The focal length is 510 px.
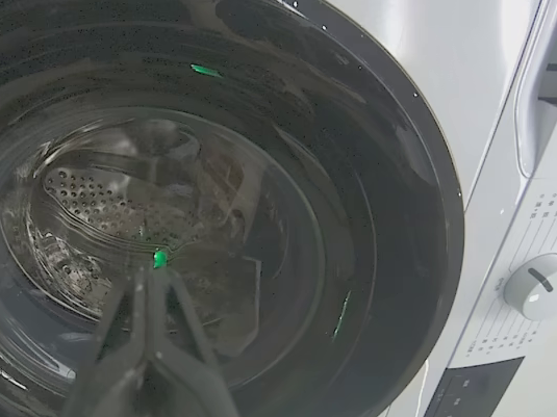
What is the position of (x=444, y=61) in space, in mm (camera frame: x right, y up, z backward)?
(108, 98, -385)

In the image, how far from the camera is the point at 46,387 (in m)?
0.455

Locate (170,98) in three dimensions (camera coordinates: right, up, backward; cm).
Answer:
(-7.0, 7.3, -33.6)

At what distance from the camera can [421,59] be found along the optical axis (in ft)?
1.234

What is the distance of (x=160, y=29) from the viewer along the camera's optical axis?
30.9 centimetres

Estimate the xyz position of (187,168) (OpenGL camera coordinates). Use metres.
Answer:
(-0.072, 0.032, -0.408)

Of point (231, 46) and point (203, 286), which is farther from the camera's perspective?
point (203, 286)

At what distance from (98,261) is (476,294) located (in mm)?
354

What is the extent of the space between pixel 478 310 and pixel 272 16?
1.173ft

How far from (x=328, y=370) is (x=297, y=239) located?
127 mm

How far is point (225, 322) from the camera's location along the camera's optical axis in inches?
19.20

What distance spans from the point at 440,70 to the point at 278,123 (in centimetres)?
11.9

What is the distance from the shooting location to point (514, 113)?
0.429 m

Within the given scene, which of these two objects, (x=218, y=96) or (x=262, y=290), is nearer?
(x=218, y=96)

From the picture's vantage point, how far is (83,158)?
37.6cm

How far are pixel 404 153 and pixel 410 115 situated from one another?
0.025 meters

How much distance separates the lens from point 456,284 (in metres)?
0.432

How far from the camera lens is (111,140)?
368 millimetres

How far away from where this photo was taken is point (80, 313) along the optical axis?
0.477 m

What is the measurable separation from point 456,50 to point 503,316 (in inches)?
11.22
